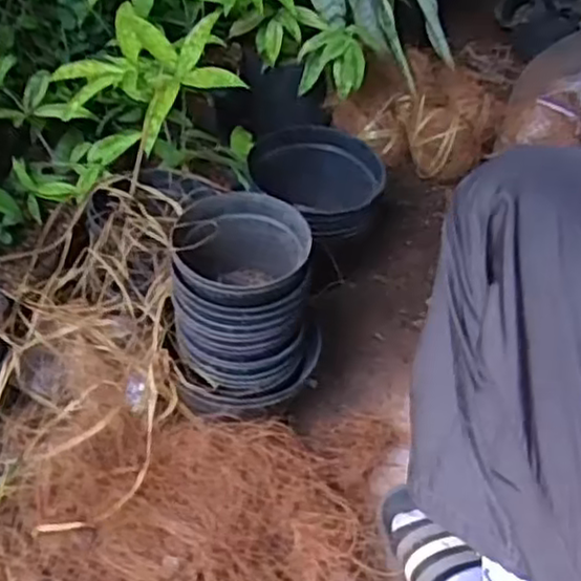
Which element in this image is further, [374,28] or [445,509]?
[374,28]

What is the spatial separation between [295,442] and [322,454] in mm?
36

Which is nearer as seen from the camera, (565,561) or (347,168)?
(565,561)

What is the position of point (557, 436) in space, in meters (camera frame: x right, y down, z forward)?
(0.168, 0.092, 0.463)

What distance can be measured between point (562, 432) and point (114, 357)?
0.459 m

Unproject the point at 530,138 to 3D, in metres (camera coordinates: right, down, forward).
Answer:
(0.385, -0.243, 1.191)

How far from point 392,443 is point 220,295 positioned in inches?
12.18

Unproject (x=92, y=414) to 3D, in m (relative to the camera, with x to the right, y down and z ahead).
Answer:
(-0.198, 0.125, 0.753)

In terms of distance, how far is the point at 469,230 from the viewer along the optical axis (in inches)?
20.24

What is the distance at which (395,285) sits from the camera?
3.412 feet

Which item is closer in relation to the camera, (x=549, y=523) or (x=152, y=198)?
(x=549, y=523)

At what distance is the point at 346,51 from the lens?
39.84 inches

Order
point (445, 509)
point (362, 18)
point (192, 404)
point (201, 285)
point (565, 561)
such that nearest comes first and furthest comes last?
point (565, 561) < point (445, 509) < point (201, 285) < point (192, 404) < point (362, 18)

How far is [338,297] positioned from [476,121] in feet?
1.282

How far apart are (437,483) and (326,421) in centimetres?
27.1

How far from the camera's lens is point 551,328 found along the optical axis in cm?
45.5

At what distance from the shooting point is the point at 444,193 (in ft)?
3.824

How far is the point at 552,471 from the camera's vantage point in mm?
465

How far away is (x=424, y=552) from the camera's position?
0.741 m

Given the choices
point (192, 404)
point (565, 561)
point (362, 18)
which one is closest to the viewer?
point (565, 561)

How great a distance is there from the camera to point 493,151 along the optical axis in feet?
3.916

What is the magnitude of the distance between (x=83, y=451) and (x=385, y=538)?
32.1cm

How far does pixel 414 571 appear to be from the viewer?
2.418 ft
